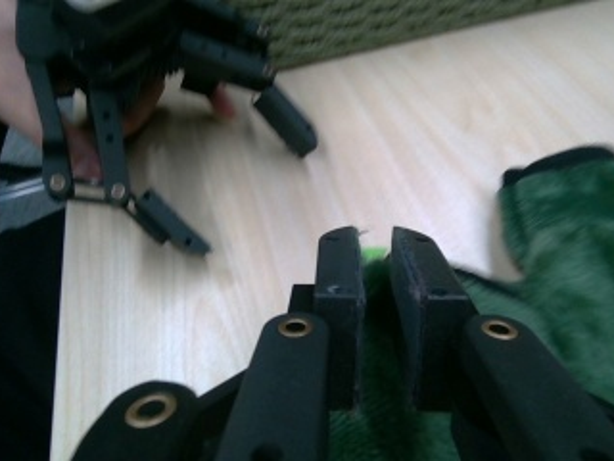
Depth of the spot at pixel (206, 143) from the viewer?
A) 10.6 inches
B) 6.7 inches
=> A
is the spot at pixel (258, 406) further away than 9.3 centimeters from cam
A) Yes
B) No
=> B
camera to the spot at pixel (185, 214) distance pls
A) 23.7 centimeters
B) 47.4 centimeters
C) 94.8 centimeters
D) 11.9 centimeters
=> A
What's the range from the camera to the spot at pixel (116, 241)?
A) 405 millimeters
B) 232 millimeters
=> B
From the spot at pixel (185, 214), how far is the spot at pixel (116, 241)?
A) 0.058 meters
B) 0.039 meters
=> B
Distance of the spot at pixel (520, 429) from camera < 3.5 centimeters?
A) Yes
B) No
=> B
